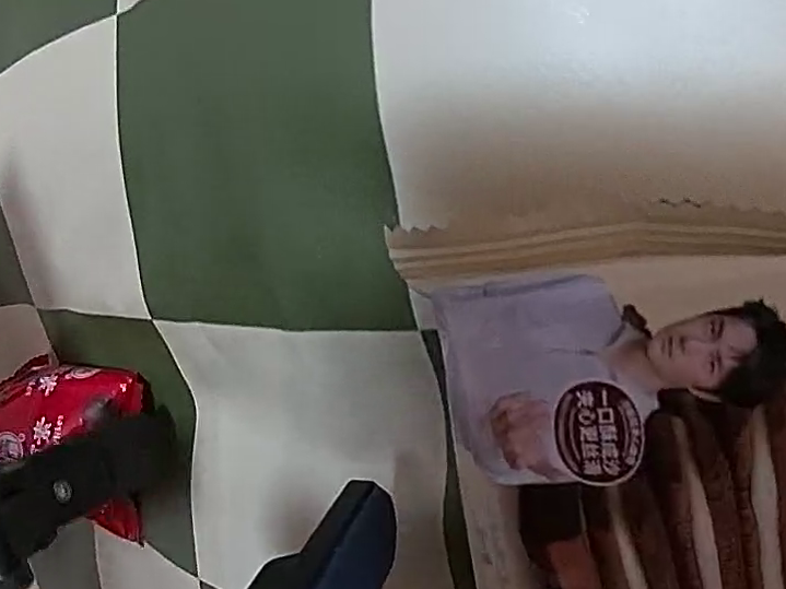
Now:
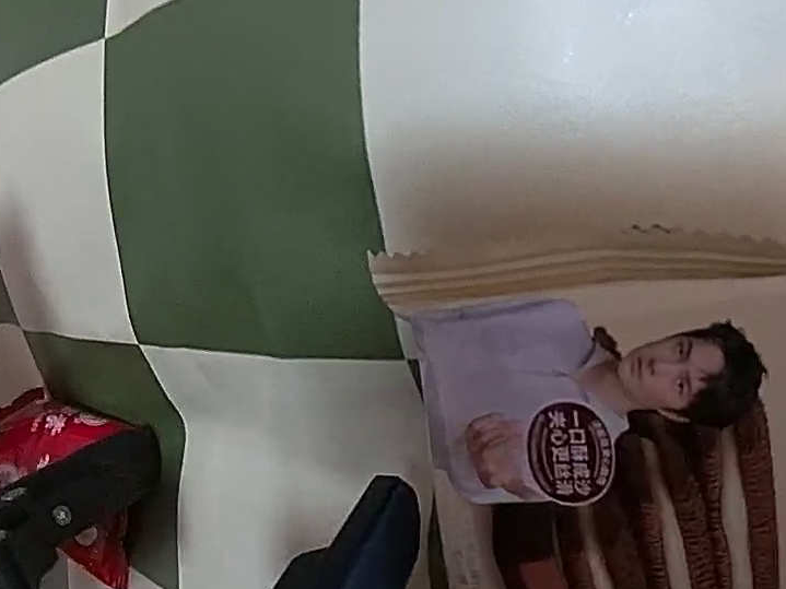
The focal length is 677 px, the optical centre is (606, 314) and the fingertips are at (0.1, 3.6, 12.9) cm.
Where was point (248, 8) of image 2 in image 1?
out of view
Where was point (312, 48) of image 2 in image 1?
[326, 17]
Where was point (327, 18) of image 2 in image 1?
out of view
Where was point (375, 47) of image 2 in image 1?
[388, 16]
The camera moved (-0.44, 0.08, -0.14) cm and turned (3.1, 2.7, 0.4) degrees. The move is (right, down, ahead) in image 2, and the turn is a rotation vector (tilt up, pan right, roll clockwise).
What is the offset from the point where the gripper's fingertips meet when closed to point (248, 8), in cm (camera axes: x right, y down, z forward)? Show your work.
Same point in image 1: out of view, so can't triangulate
Depth ≈ 16.0 cm
Right of the camera ≈ -10.3 cm
Down from the camera ≈ -8.8 cm
From the fingertips = (right, down, depth) − fingertips = (-10.3, -8.8, 16.0) − (0.1, 3.6, 12.9) = (-10.4, -12.4, 3.1) cm
Between the fingers? no
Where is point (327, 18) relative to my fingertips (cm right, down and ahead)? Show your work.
Same point in image 1: out of view, so can't triangulate
Depth ≈ 15.5 cm
Right of the camera ≈ -7.3 cm
Down from the camera ≈ -7.8 cm
From the fingertips = (right, down, depth) − fingertips = (-7.3, -7.8, 15.5) − (0.1, 3.6, 12.9) = (-7.4, -11.4, 2.6) cm
Between the fingers? no
